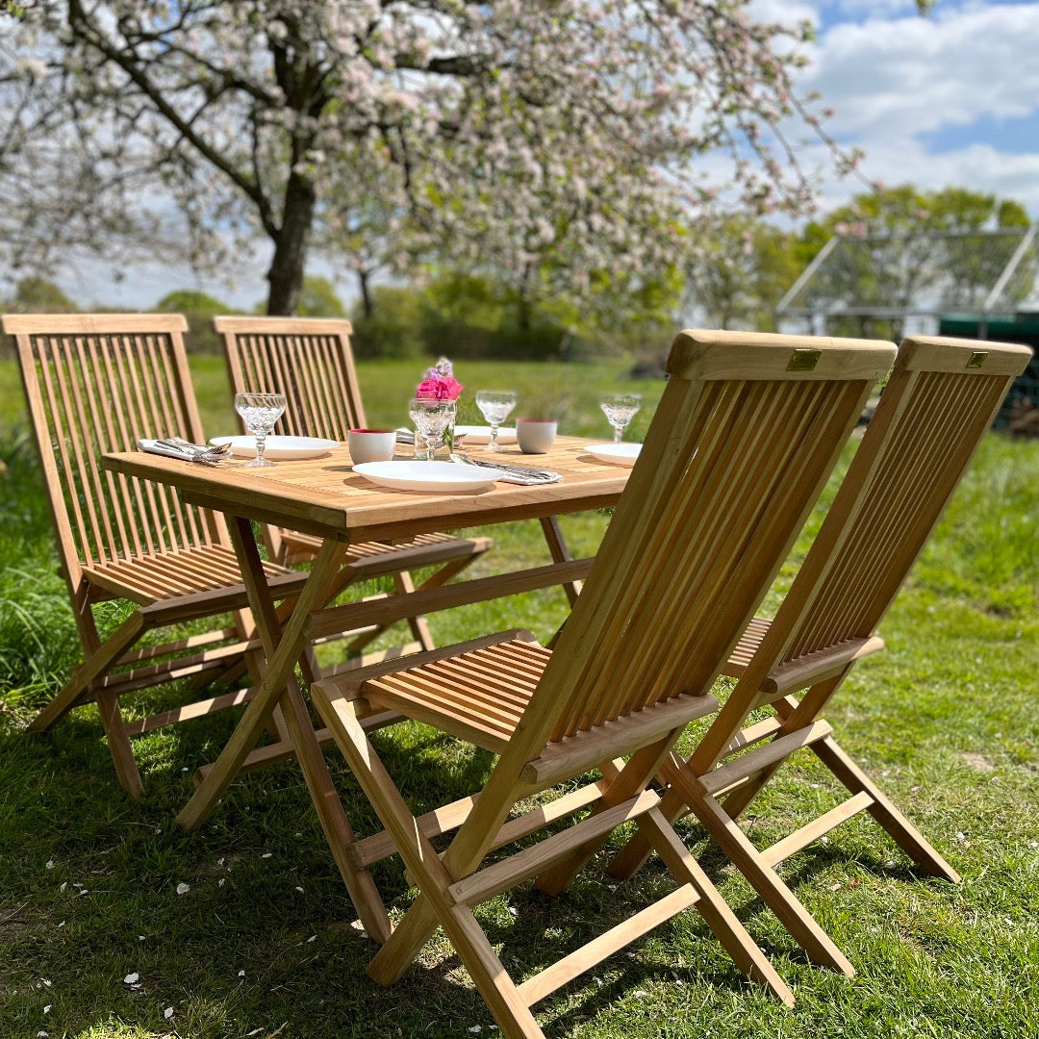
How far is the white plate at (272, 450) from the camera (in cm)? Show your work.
Opposite edges: (212, 444), (340, 444)
Actual span: about 34.7 cm
Apparent span = 340 - 212 = 128 px
Focal length: about 970 px
Distance = focal length * actual span / apparent span = 970 * 34.7 / 128 = 263.0 cm
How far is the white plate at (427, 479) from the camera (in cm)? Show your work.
Opposite edges: (355, 473), (501, 473)
Actual span: about 31.7 cm
Apparent span = 501 - 355 = 146 px
Distance = focal length * actual span / apparent span = 970 * 31.7 / 146 = 210.6 cm
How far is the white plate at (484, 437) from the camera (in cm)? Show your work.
Opposite edges: (455, 435), (516, 435)
Actual span: about 18.8 cm
Apparent span = 516 - 455 = 61 px
Distance = focal length * actual span / apparent span = 970 * 18.8 / 61 = 299.0 cm
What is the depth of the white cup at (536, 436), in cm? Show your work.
Opposite edges: (516, 435), (556, 435)
Actual span: about 11.7 cm
Apparent span = 556 - 516 = 40 px
Distance = focal length * actual span / apparent span = 970 * 11.7 / 40 = 283.7 cm
